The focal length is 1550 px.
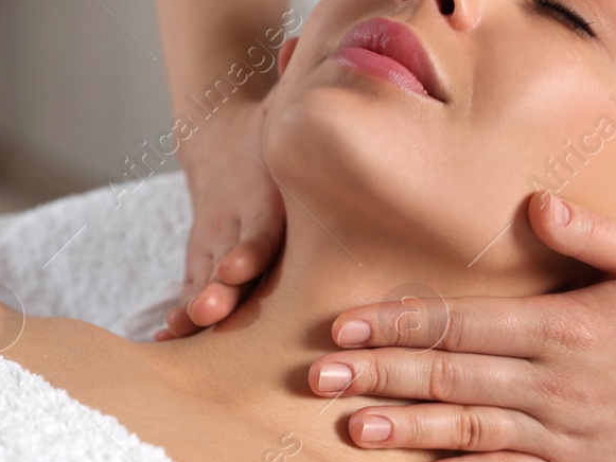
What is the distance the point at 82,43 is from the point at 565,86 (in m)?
1.68

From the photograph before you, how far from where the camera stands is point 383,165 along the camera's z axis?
40.1 inches

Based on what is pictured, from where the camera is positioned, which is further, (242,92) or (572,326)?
(242,92)

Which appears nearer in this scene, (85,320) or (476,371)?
(476,371)

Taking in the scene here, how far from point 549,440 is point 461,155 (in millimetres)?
194

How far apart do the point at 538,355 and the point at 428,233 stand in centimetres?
11

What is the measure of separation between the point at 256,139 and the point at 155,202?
0.77 feet

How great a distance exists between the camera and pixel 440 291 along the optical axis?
1.10 m

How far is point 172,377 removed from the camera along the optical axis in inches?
43.1

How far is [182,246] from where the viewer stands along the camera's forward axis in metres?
1.35

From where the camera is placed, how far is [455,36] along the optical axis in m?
1.05

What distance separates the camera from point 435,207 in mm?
1035

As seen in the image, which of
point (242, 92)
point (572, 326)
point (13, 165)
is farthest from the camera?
point (13, 165)

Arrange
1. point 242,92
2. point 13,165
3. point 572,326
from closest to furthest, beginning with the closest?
point 572,326
point 242,92
point 13,165

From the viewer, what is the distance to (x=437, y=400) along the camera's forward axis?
1042 mm

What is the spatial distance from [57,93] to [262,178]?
63.4 inches

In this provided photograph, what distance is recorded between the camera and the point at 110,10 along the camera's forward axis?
2.53 meters

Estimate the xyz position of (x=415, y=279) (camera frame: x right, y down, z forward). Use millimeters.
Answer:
(74, 33, 1093)

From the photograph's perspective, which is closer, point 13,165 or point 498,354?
point 498,354

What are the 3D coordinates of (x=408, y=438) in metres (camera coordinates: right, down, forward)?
(0.07, 0.14, 1.03)

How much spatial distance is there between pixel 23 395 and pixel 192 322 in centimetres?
23

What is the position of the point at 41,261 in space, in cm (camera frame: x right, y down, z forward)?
(-23, 3, 136)

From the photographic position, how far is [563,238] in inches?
40.0
